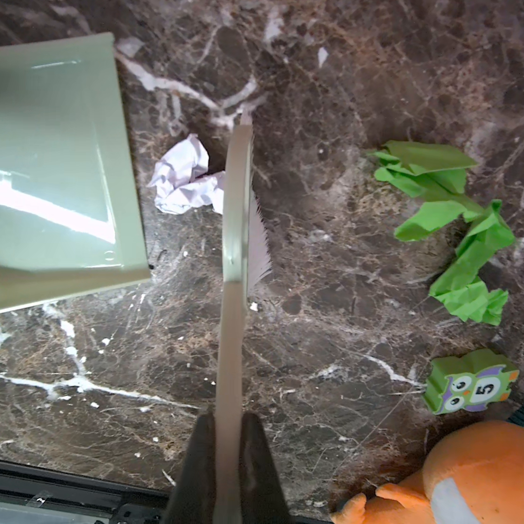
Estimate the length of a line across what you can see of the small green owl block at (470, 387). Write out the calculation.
Physical size ≈ 5.3 cm
Edge pixels: (464, 355), (476, 411)
Apparent size = √((476 - 464)² + (411 - 355)²) = 57 px
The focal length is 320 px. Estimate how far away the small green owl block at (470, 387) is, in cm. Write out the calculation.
Depth = focal length · physical size / apparent size = 320 · 5.3 / 57 = 29.8 cm
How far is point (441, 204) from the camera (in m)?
0.18
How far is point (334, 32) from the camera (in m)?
0.17
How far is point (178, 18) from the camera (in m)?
0.16
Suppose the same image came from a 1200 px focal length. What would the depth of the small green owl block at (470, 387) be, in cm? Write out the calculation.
Depth = focal length · physical size / apparent size = 1200 · 5.3 / 57 = 111.6 cm
